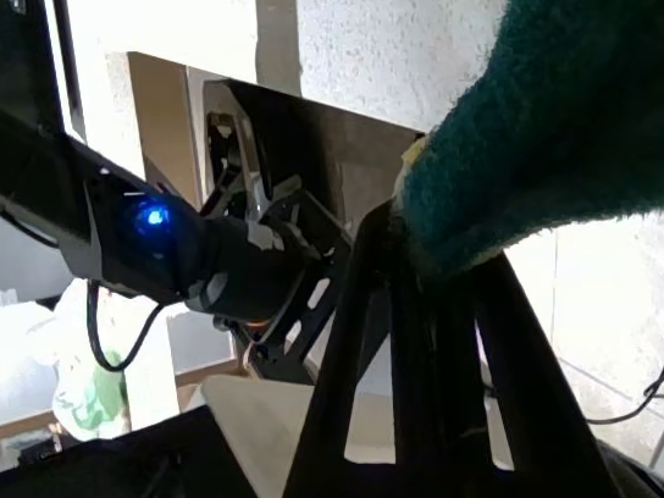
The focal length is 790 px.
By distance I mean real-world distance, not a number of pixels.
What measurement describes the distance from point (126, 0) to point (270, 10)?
0.46 m

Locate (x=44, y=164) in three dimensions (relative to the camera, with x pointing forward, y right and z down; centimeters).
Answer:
(52.0, -18.8, -5.6)

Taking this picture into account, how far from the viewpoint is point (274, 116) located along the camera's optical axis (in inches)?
100.98

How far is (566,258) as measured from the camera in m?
1.57

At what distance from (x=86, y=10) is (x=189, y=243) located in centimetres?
79.7

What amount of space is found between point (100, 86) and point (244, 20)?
739mm

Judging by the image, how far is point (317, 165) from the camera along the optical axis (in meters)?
2.61

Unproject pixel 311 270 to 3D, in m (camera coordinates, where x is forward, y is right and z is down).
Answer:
(0.666, -0.017, 0.018)

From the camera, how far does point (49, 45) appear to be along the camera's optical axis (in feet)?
4.54

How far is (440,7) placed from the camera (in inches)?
17.17

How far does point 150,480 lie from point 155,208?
0.970 ft

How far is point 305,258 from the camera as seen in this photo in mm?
673

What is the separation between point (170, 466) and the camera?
1.067 ft

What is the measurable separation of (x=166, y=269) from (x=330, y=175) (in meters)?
2.02

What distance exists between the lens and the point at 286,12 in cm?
61.6

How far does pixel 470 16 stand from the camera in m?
0.41

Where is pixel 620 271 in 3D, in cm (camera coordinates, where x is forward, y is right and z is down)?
(144.9, 53.5, 4.1)
